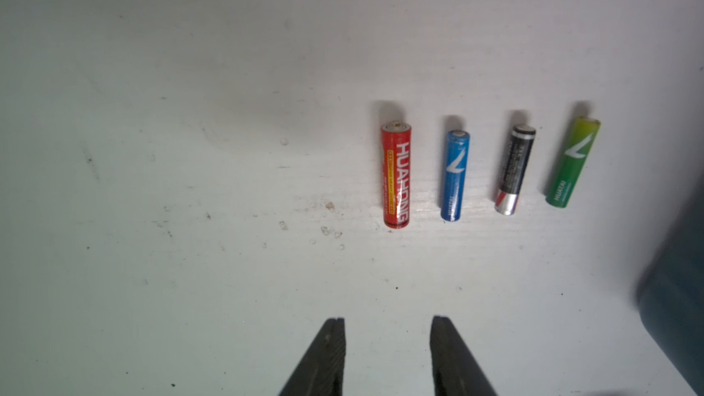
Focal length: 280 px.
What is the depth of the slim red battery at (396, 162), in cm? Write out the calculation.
Actual size ≈ 4.8 cm
Edge pixels: (396, 121), (396, 228)
Size in pixels = 228 - 121 = 107 px
Depth = focal length · actual size / size in pixels = 280 · 4.8 / 107 = 12.6 cm
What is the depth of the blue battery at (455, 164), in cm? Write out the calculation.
Actual size ≈ 4.4 cm
Edge pixels: (450, 221), (459, 130)
Size in pixels = √((459 - 450)² + (221 - 130)²) = 91 px
Depth = focal length · actual size / size in pixels = 280 · 4.4 / 91 = 13.5 cm
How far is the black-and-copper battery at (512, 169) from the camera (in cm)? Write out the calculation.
Actual size ≈ 4.3 cm
Edge pixels: (501, 212), (525, 125)
Size in pixels = √((525 - 501)² + (212 - 125)²) = 90 px
Depth = focal length · actual size / size in pixels = 280 · 4.3 / 90 = 13.4 cm
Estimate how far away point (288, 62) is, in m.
0.11
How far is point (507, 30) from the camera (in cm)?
11.3
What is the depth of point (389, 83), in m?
0.12
